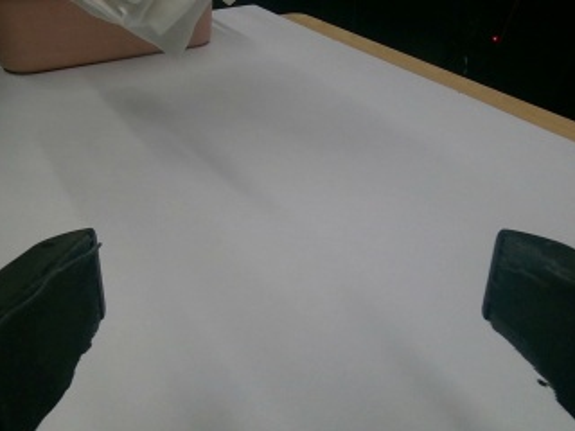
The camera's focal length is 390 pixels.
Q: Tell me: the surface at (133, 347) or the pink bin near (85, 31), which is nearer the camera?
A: surface at (133, 347)
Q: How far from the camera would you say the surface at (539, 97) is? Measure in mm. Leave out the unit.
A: 1635
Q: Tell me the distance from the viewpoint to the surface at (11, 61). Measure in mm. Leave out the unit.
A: 379
